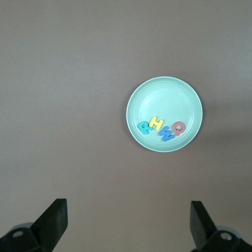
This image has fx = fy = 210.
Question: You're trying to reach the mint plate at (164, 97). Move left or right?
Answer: right

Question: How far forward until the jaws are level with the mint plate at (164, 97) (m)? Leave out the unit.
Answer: 0.41

